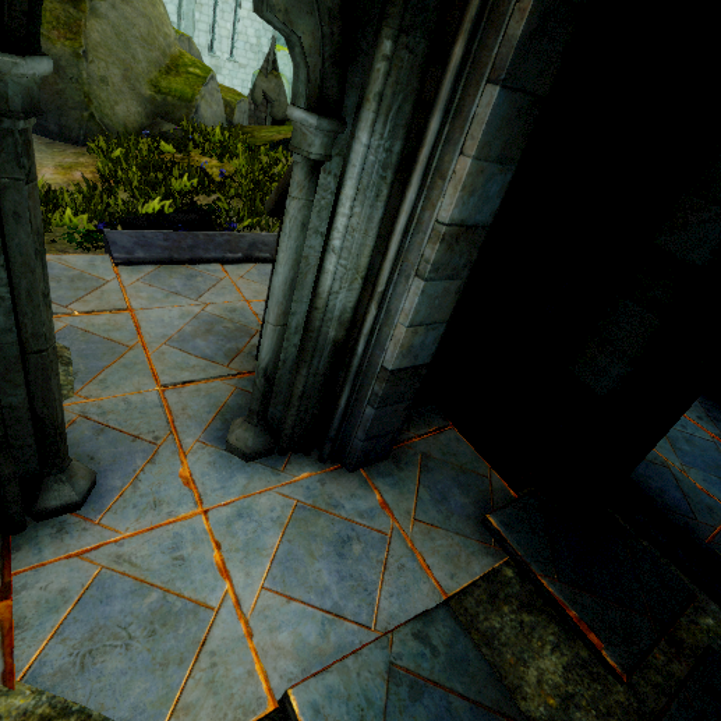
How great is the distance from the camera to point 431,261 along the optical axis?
7.55 ft

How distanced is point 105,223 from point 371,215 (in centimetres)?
453

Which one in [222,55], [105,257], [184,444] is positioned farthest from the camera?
[222,55]

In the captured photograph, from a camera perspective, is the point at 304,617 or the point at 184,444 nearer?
the point at 304,617

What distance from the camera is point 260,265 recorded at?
5.42 metres

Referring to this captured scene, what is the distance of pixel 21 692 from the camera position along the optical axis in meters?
1.92

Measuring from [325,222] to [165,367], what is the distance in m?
2.03

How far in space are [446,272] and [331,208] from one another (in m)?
0.72

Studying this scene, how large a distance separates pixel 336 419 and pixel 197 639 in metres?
1.38

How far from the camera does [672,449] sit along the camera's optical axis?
473cm

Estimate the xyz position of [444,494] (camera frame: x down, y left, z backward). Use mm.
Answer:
(971, -612, -3355)

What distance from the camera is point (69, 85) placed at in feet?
26.3

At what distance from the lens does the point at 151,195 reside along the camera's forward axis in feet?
20.8

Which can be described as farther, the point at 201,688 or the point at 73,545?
the point at 73,545

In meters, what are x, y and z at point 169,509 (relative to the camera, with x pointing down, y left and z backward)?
(0.87, 1.13, -2.71)

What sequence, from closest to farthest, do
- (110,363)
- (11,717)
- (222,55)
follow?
1. (11,717)
2. (110,363)
3. (222,55)

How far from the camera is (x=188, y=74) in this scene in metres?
10.4

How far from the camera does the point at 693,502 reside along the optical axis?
4128 mm

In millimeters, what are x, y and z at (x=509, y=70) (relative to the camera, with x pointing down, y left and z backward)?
(-1224, -627, -1797)

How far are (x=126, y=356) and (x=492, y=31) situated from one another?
3329 mm

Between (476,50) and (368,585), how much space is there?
2781 millimetres

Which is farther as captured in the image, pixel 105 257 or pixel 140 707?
pixel 105 257

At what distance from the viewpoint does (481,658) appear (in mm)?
2532
